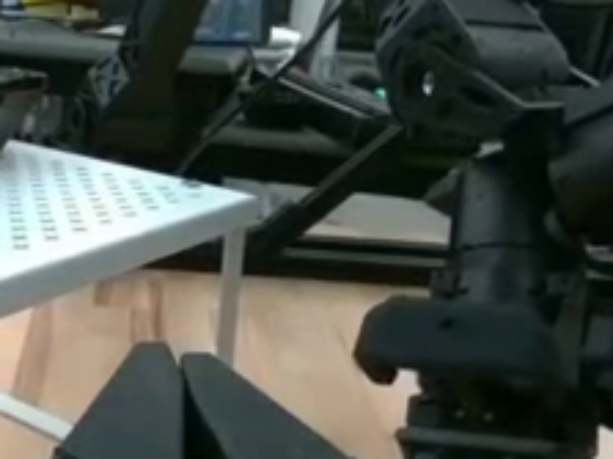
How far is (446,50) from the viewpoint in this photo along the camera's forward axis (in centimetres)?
38.9

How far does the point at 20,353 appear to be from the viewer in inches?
21.81

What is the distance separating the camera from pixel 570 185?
0.367 meters

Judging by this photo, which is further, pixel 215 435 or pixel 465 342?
pixel 465 342

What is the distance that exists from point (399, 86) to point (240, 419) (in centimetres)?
33.2

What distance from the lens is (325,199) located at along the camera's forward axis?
0.840 meters

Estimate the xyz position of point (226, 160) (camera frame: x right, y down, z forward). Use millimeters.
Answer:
(-93, -78, 1015)

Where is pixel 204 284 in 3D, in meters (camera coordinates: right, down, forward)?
(-0.083, 0.044, 0.716)

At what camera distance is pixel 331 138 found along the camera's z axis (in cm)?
104.0

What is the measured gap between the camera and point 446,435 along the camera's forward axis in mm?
353

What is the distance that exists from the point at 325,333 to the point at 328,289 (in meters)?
0.088

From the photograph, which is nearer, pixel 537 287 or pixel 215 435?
pixel 215 435

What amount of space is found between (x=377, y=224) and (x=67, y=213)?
1.892ft

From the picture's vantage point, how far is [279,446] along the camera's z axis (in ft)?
0.260

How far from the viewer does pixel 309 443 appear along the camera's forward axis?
0.080m

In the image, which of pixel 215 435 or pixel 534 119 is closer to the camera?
pixel 215 435

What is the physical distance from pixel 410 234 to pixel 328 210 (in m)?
0.090

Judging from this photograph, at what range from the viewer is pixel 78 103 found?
2.325 feet

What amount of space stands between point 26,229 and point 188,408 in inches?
9.72

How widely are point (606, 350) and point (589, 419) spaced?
27 millimetres

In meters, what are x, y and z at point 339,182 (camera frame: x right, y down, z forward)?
(0.026, -0.043, 0.852)
